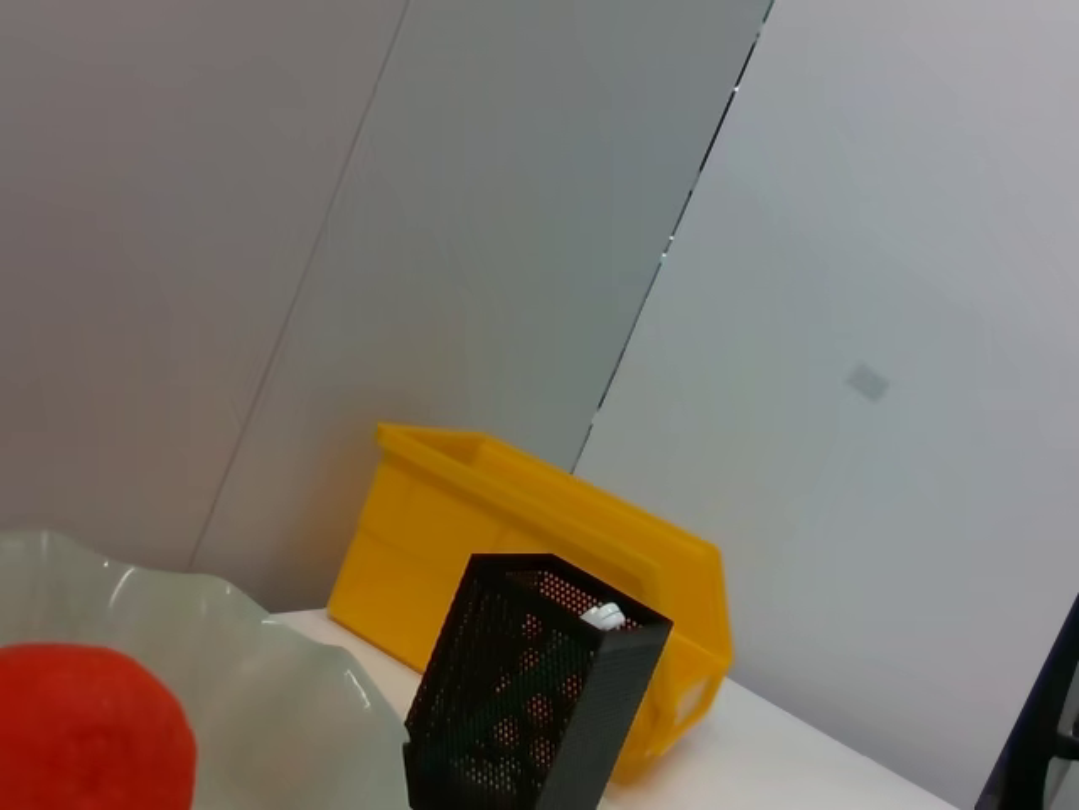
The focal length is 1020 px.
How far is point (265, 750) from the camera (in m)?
0.394
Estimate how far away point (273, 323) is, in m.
0.544
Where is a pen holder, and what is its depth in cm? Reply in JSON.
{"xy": [523, 709], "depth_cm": 41.7}
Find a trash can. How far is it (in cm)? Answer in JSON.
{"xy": [506, 523], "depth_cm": 54.9}
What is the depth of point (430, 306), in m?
0.648
